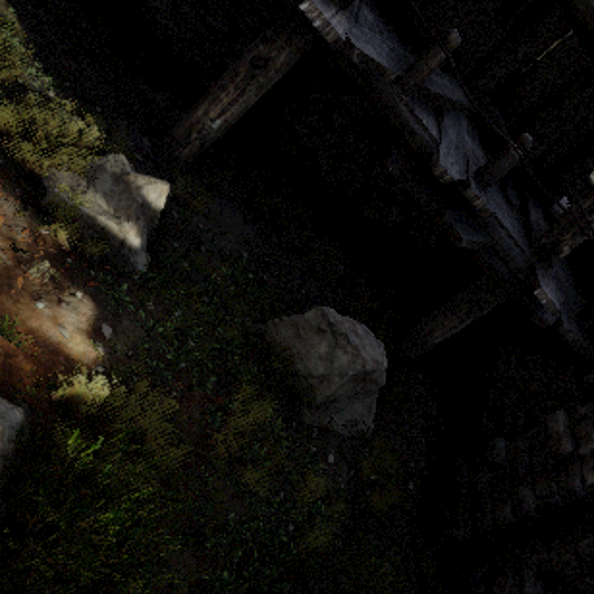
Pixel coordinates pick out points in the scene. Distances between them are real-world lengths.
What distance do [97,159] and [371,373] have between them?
3659 mm

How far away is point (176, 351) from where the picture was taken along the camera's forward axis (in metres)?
5.78

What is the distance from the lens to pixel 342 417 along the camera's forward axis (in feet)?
24.1

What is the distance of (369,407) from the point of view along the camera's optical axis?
303 inches

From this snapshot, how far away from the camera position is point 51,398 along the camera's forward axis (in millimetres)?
4724

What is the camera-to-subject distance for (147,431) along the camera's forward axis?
196 inches

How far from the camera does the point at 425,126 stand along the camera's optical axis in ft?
24.3

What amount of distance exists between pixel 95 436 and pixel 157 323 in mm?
1327

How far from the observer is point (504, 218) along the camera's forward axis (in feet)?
26.7

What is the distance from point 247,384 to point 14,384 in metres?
2.31

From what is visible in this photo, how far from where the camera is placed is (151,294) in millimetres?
6038

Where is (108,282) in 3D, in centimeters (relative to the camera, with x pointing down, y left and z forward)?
(-8, 165, 568)

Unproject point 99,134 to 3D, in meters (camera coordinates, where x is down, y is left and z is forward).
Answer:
(-1.60, 1.98, 6.73)

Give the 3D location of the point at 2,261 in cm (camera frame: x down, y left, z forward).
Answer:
(-24, 230, 514)

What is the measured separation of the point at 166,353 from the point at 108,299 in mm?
692

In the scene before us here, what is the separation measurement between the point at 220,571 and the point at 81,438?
5.86 feet

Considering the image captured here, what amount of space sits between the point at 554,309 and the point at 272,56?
4.56 metres

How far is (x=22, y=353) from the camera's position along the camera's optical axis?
4.74 meters
